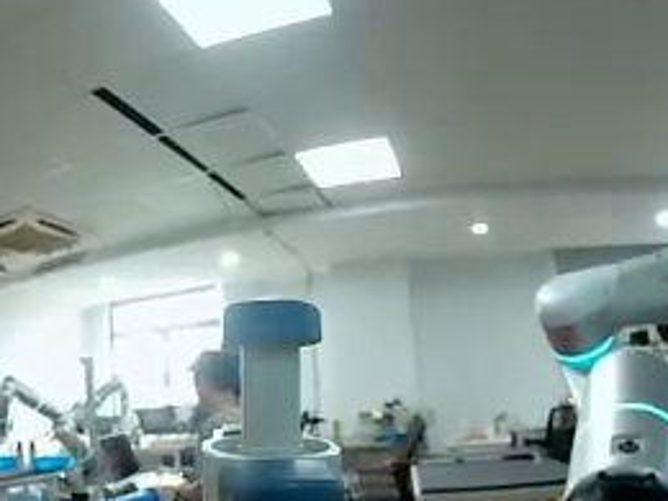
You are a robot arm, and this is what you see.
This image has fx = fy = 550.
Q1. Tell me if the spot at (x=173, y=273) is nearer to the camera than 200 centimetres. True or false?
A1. false

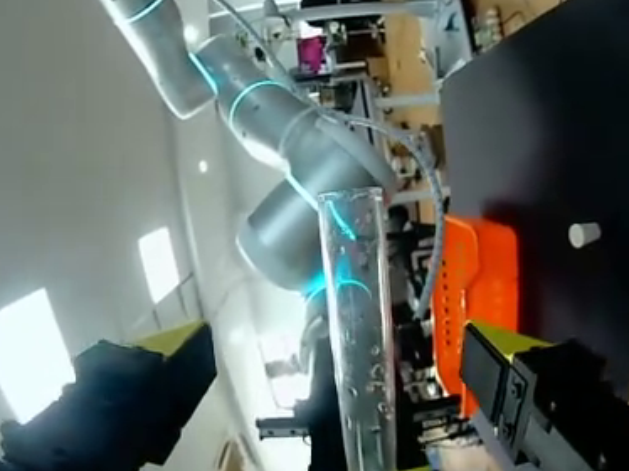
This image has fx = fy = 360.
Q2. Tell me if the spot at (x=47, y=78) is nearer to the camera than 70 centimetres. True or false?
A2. false

